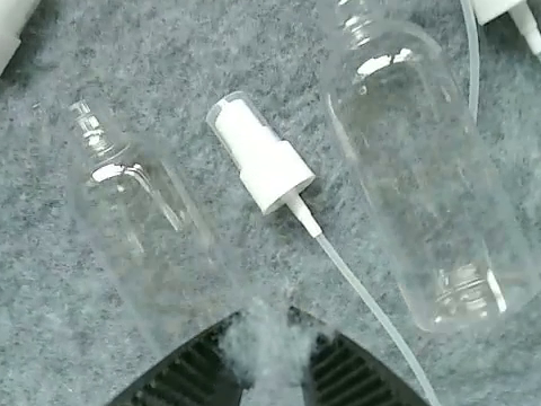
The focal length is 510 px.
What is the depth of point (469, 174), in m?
0.19
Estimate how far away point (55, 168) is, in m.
0.21
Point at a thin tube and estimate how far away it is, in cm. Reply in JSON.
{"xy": [384, 320], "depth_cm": 20.0}
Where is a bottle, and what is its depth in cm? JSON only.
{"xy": [401, 124], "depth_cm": 19.1}
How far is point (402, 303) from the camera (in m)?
0.20
